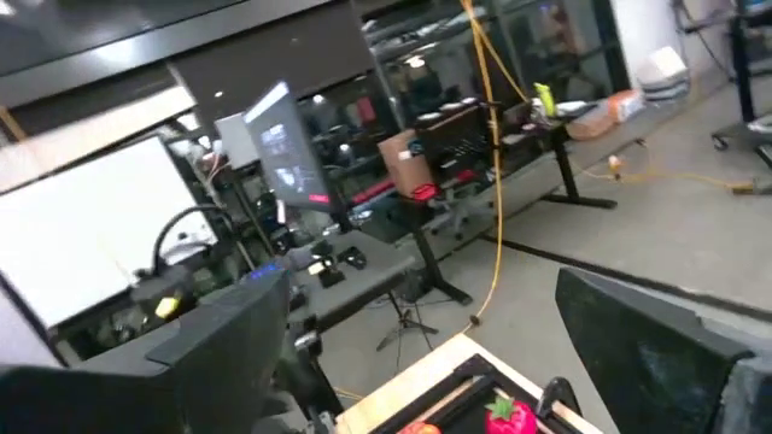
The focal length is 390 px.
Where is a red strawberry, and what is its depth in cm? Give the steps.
Position in the image: (519, 415)
Edge pixels: (487, 415), (533, 415)
Size in pixels = 533 - 487 = 46 px
Physical size ≈ 6.4 cm
Depth = focal length * physical size / size in pixels = 390 * 6.4 / 46 = 54.3 cm
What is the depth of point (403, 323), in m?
2.60
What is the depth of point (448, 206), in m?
3.71
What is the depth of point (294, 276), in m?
1.18
